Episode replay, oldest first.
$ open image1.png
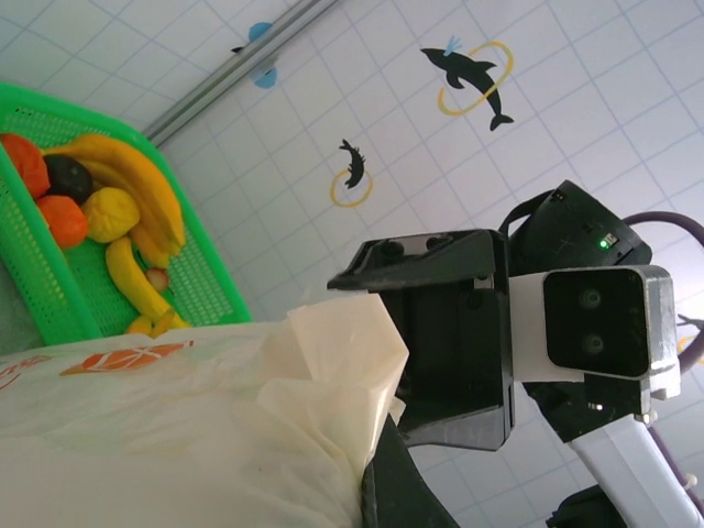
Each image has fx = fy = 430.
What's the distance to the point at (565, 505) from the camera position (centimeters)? 44.4 centimeters
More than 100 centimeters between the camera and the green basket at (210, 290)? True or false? false
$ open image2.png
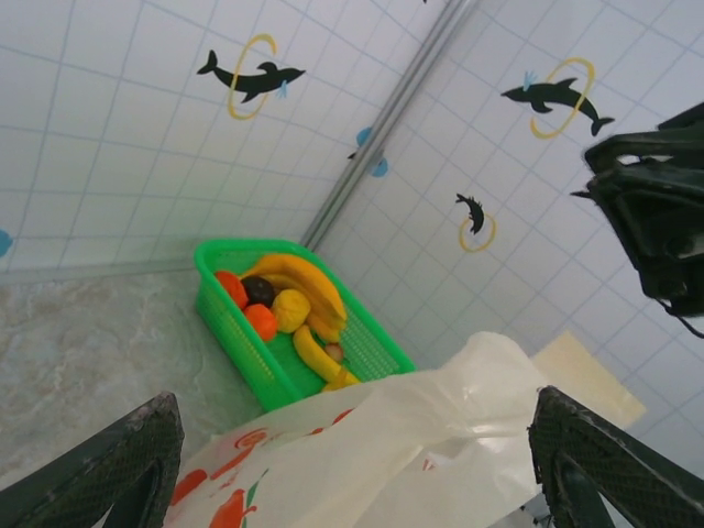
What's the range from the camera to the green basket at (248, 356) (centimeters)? 59.1 centimeters
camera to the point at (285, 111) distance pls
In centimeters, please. 71.3 centimeters
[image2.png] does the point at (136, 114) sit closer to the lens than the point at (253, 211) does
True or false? true
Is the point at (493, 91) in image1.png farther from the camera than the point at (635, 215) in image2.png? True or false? true
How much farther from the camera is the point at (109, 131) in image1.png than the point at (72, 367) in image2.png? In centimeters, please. 8.2 centimeters
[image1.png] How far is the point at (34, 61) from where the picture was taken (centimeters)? 54.7 centimeters
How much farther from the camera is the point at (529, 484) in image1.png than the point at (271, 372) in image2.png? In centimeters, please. 20.3 centimeters
